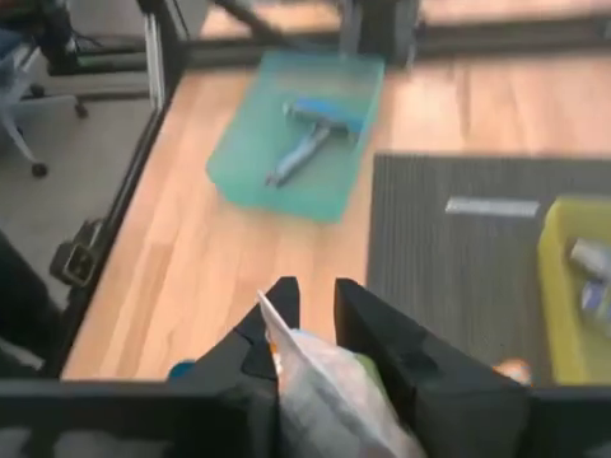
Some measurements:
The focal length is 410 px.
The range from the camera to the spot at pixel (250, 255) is 53 centimetres.
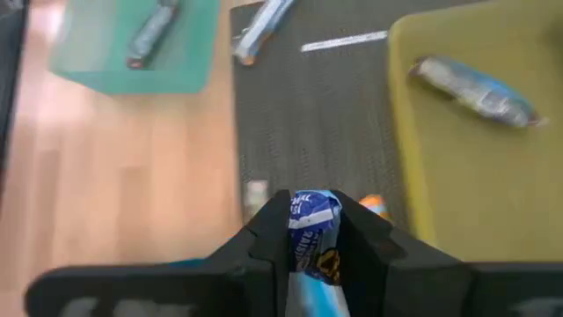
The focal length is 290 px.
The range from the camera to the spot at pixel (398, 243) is 6 centimetres.
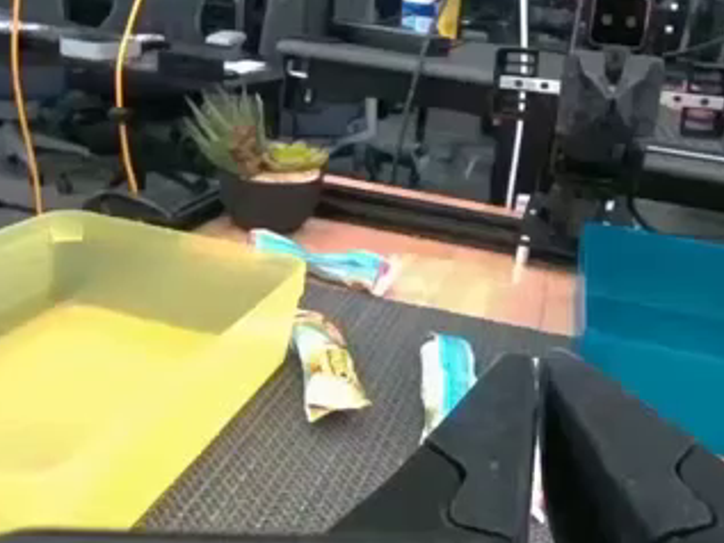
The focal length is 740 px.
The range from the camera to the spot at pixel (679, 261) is 64 centimetres.
